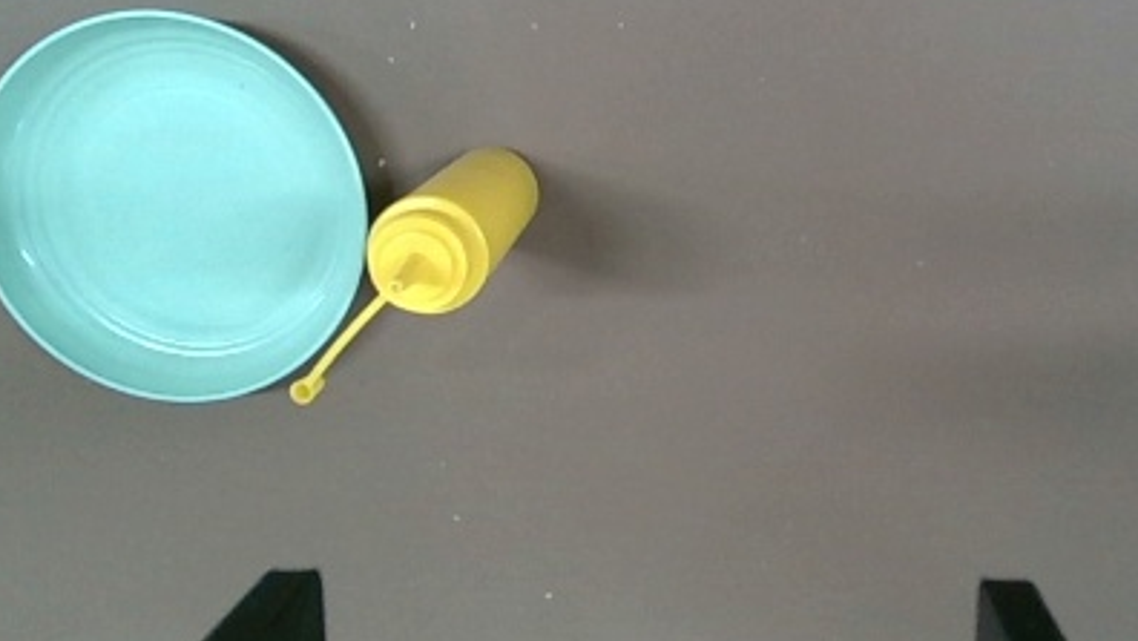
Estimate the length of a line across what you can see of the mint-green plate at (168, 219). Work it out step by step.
True size: about 19.7 cm
Edge pixels: (166, 12), (166, 398)
Apparent size = 398 - 12 = 386 px
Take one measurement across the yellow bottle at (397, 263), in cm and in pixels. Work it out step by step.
True size: about 3.9 cm
Edge pixels: (373, 228), (430, 310)
Apparent size = sqrt((430 - 373)^2 + (310 - 228)^2) = 100 px
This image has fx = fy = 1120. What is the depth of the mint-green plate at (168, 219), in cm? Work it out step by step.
Distance from the camera = focal length * true size / apparent size = 1120 * 19.7 / 386 = 57.2 cm
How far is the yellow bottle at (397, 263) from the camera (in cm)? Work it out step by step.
Distance from the camera = focal length * true size / apparent size = 1120 * 3.9 / 100 = 43.7 cm
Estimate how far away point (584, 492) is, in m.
0.603
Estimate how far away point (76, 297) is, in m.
0.571
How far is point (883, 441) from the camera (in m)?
0.596
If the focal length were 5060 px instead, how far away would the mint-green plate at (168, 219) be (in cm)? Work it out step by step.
Distance from the camera = focal length * true size / apparent size = 5060 * 19.7 / 386 = 258.2 cm
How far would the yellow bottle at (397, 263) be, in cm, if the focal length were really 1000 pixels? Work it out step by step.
Distance from the camera = focal length * true size / apparent size = 1000 * 3.9 / 100 = 39.0 cm
